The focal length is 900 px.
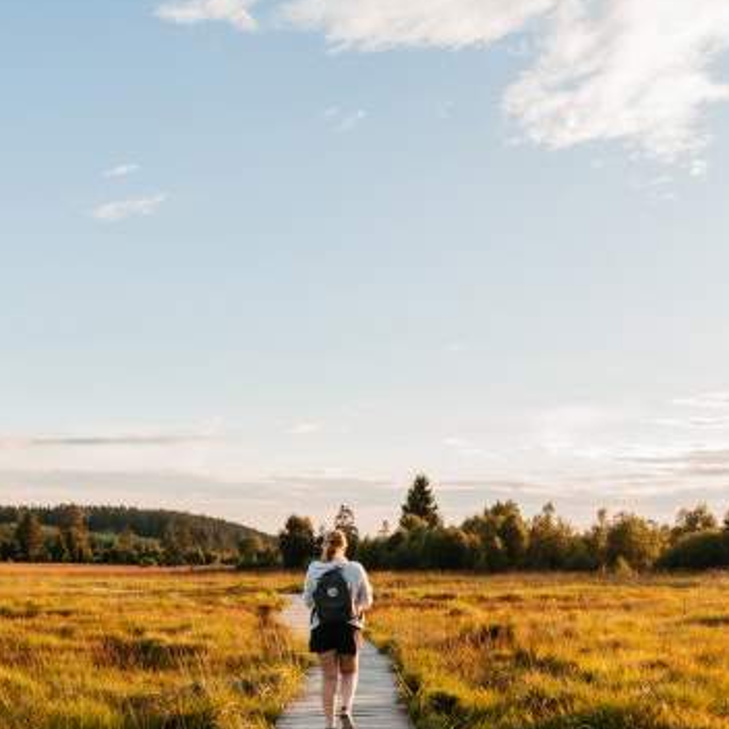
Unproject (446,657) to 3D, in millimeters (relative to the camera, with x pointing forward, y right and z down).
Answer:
(15011, 1421, 5185)

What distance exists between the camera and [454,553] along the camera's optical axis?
65941mm

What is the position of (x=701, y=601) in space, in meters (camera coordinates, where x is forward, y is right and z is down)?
(26.68, 10.15, 7.36)

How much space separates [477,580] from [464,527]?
23486mm

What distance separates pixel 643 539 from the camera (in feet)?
211

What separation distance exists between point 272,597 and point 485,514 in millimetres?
41292

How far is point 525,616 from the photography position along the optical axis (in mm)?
22273

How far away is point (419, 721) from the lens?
35.6ft

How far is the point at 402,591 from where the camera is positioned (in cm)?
3586

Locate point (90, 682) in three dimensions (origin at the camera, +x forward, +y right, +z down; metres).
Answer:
(12.62, -4.11, 4.81)

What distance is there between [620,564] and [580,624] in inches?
1644

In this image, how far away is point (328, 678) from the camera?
35.1ft

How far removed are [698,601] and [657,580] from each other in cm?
1558

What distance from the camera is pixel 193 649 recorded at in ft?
53.5

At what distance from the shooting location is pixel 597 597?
30.1 meters

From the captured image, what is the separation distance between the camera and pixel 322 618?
963cm
